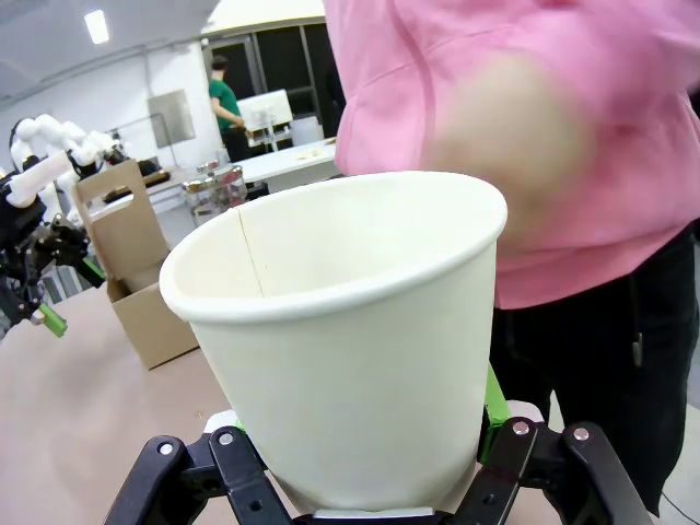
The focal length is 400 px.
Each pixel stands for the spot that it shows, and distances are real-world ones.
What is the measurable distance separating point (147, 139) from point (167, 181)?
4.414m

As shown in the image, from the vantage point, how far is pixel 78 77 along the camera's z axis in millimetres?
4483

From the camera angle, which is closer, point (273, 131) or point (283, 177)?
point (283, 177)

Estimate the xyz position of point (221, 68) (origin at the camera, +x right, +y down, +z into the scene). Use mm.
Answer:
(-1394, -2206, 3794)

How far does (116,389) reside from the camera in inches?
15.30

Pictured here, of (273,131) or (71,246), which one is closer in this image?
(71,246)

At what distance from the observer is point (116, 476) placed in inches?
10.79

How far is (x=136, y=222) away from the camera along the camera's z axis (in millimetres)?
447

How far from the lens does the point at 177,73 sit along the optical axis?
5.259m

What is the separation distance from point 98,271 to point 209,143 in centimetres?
610.1

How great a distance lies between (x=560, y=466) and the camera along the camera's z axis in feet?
0.307

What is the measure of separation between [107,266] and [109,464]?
0.810 ft

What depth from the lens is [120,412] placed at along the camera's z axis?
351mm

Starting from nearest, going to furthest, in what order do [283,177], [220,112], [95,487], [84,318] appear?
[95,487]
[84,318]
[283,177]
[220,112]

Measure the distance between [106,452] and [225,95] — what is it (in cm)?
420.8

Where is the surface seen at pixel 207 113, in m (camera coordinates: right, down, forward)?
(-2.248, -2.496, 5.684)

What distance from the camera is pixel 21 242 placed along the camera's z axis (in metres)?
0.316

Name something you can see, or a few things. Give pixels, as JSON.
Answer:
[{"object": "white paper cup", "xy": [340, 329]}]
